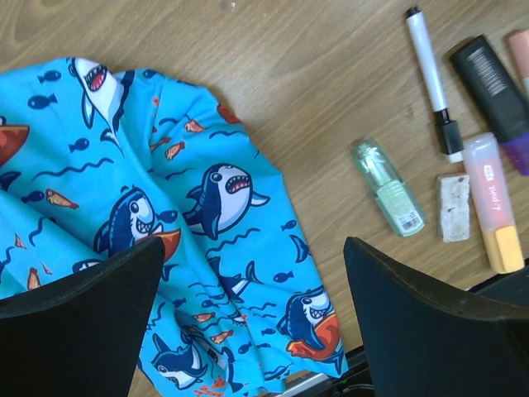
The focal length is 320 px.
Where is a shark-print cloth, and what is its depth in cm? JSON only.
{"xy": [114, 160], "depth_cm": 23.2}
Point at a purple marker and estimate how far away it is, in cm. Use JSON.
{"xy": [500, 101], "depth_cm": 21.9}
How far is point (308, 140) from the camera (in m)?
0.253
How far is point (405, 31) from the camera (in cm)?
22.3
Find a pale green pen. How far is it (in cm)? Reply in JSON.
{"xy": [399, 206], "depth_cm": 25.0}
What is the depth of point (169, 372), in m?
0.296
